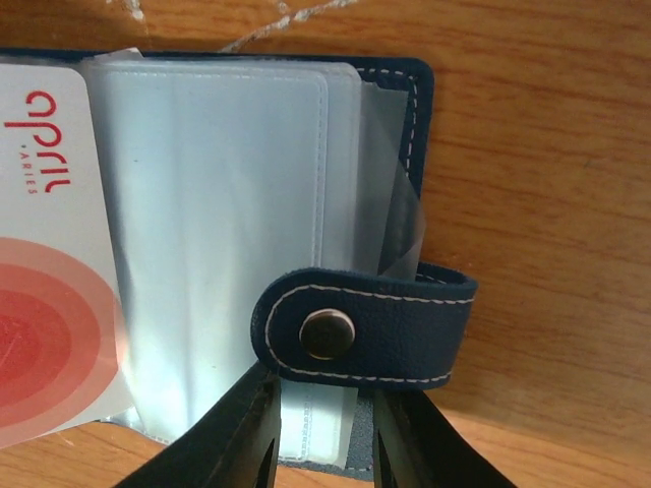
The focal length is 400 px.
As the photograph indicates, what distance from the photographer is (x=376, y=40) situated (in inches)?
3.13

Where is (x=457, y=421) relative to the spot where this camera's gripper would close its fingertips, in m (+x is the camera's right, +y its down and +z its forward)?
(0.032, 0.012, 0.003)

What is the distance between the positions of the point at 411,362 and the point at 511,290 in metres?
0.03

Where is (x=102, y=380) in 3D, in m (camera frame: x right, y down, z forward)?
(-0.055, 0.034, 0.098)

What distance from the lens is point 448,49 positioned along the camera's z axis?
77 millimetres

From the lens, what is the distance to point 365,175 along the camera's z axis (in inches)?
3.21

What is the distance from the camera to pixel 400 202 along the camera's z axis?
0.274 feet

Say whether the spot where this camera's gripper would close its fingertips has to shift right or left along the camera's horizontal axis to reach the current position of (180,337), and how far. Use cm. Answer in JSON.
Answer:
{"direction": "left", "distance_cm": 3.6}

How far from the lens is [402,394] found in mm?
73

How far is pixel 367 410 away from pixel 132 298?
0.06 m

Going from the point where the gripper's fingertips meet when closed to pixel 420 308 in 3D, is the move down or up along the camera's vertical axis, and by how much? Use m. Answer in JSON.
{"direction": "up", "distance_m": 0.021}

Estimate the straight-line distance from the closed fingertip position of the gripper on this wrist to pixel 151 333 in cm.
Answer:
4.5

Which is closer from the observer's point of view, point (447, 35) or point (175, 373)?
point (447, 35)

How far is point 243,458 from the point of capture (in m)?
0.07

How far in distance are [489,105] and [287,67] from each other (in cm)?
4.1

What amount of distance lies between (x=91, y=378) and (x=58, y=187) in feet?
0.15

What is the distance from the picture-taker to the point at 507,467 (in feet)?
0.33

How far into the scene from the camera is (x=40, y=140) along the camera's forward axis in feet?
0.25

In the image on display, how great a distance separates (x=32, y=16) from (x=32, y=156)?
4.1 cm

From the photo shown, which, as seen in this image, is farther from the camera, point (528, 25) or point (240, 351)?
point (240, 351)

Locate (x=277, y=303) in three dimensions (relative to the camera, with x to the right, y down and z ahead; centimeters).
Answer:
(-0.8, 1.0, 6.4)

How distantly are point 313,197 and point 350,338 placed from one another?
0.03 m

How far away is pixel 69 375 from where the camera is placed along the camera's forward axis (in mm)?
93

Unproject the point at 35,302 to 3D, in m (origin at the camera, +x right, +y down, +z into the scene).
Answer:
(-0.063, 0.013, 0.085)

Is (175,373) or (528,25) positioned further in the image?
(175,373)
